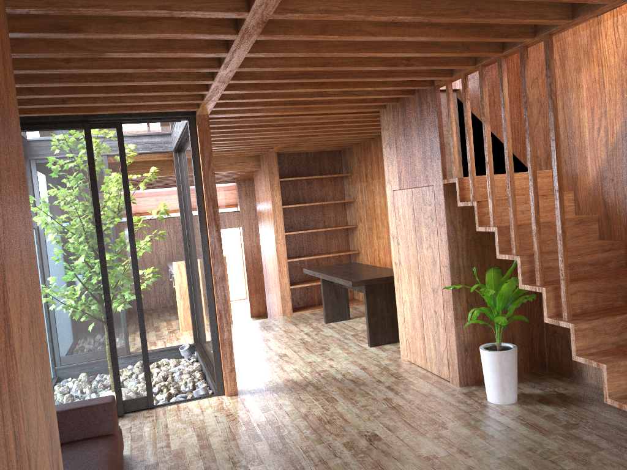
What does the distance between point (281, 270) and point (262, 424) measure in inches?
153

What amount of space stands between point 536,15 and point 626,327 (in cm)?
179

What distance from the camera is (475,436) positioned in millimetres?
3303

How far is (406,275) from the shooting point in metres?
4.80

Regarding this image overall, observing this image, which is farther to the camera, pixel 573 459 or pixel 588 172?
pixel 588 172

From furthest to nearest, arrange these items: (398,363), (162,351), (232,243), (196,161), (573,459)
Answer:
(232,243) → (162,351) → (398,363) → (196,161) → (573,459)

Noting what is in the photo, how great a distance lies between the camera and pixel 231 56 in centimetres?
281

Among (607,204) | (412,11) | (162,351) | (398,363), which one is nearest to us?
(412,11)

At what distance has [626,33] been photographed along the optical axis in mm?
3407

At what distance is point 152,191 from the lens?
31.0ft

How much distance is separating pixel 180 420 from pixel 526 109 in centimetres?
319

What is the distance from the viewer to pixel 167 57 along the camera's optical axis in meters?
2.72

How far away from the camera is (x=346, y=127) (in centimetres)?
587

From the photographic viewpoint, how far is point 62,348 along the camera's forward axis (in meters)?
4.08

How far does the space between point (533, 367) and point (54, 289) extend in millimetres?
3770

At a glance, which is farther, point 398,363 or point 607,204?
point 398,363

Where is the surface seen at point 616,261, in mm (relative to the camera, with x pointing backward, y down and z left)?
(-3577, 151, -1936)

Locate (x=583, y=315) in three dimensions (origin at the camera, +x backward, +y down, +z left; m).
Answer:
(-3.14, 0.45, -1.51)

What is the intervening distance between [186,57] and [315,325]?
445 centimetres

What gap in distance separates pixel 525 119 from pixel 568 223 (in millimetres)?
911

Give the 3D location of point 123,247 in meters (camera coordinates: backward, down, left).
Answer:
(-4.25, 0.07, 1.55)

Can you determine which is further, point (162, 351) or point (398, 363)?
point (162, 351)

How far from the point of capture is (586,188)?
3839 mm
